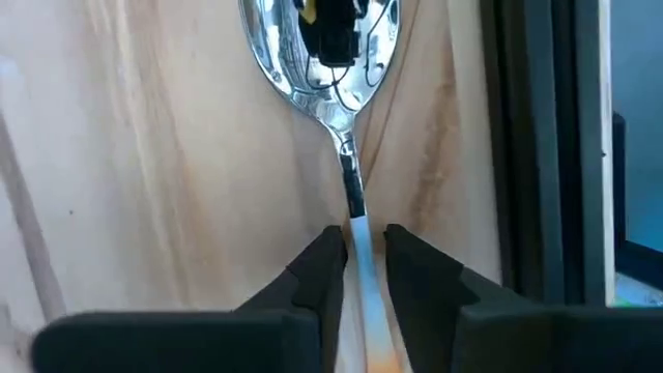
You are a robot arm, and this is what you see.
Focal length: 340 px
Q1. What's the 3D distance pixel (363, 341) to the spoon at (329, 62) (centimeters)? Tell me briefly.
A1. Straight-line distance, pixel (363, 341) to the spoon at (329, 62): 9.1cm.

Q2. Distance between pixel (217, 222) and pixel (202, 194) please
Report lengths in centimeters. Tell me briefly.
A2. The distance separating pixel (217, 222) and pixel (202, 194) is roughly 1.0cm.

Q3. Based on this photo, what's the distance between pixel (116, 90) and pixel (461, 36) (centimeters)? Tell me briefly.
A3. distance from pixel (116, 90) to pixel (461, 36) is roughly 10.8cm

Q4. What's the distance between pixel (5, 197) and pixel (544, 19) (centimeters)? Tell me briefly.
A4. Pixel (5, 197) and pixel (544, 19) sit about 17.0cm from each other.

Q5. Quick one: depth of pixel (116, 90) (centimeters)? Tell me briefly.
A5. Measured from the camera, pixel (116, 90) is 9.9cm away.

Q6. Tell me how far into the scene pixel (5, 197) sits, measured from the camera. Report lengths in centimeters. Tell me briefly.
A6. Pixel (5, 197) appears at a camera distance of 10.1cm.

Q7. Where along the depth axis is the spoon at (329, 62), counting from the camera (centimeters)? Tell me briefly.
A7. The distance from the camera to the spoon at (329, 62) is 9.4cm.

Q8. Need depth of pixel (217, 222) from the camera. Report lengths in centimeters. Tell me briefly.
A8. Pixel (217, 222) sits 10.6cm from the camera.

